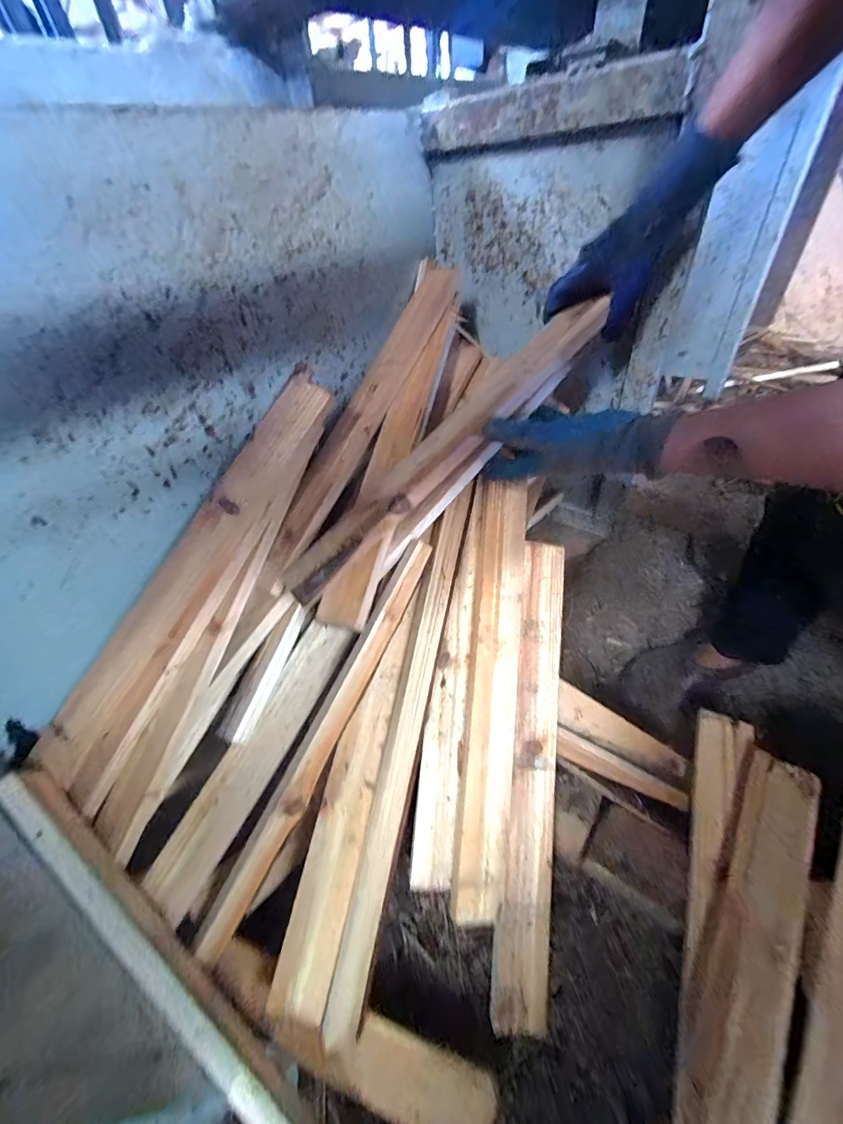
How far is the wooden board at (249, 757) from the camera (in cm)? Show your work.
Edges: (345, 628), (160, 911)
True span ≈ 35.5 cm
Span in the image = √((345 − 160)² + (911 − 628)²) = 338 px
Focal length ≈ 420 px
Distance = focal length × true span ÷ span in the image = 420 × 35.5 ÷ 338 = 44.1 cm
